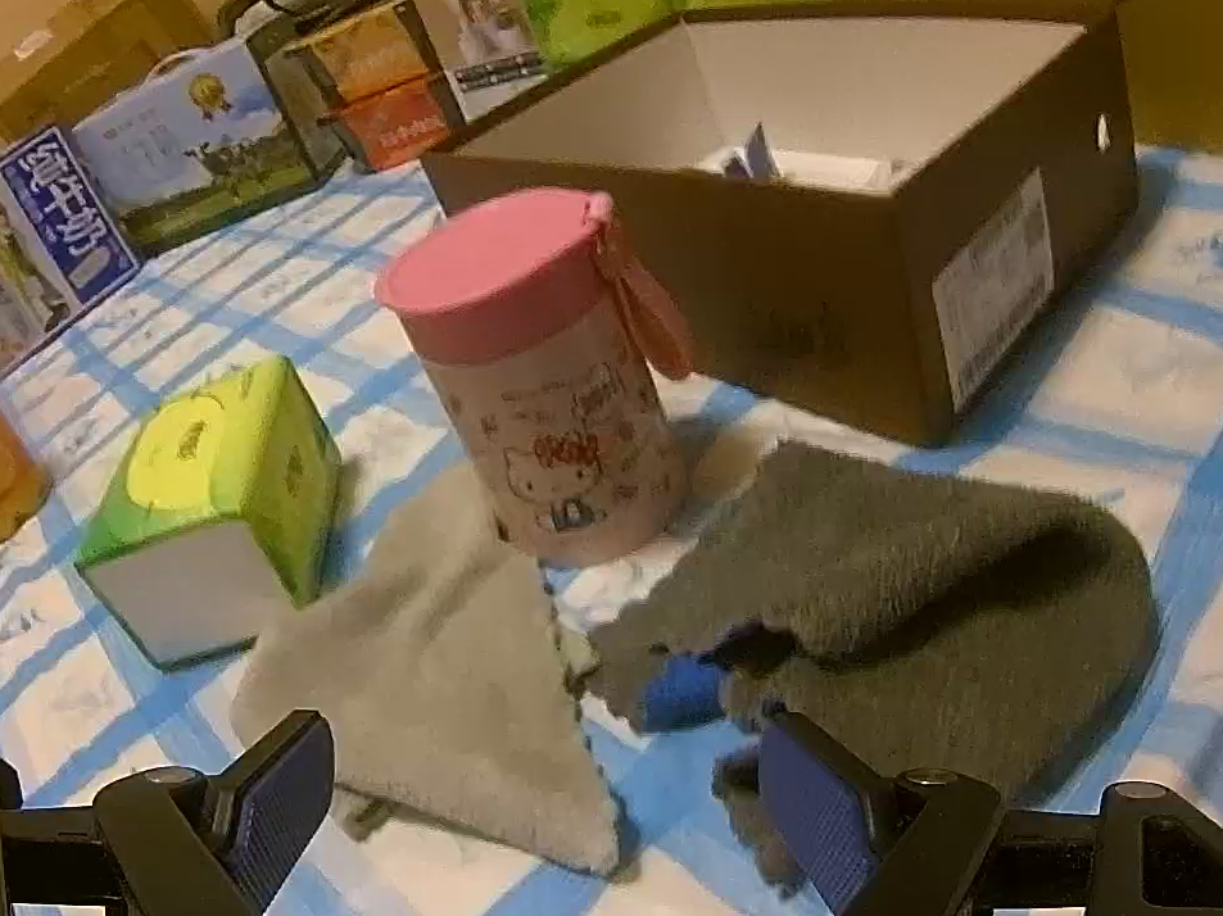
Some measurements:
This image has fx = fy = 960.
Would the pink-lidded container make it through a 20 cm-wide passage? Yes or no?

Yes

Need to know the nearer one: the pink-lidded container or the brown box at (132,14).

The pink-lidded container

How big is the pink-lidded container along its longest side?

Approximately 16.0 cm

Estimate the distance between the camera and the dark grey cloth at (951,622).

Approximately 27.7 cm

